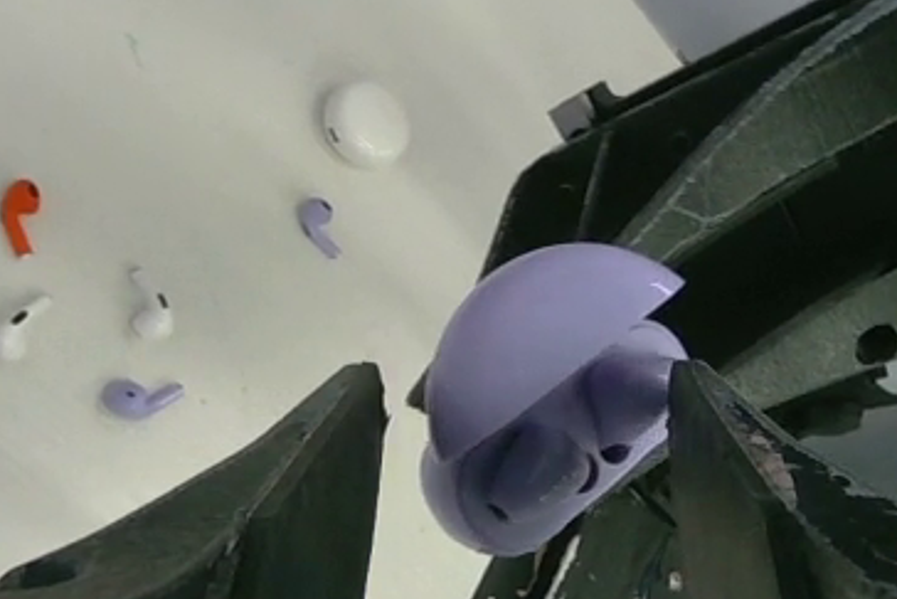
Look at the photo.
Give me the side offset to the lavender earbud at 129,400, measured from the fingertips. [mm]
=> left 166mm
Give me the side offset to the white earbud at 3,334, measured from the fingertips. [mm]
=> left 204mm
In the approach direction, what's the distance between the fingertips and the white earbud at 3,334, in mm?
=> 133mm
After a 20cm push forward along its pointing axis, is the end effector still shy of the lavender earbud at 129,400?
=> no
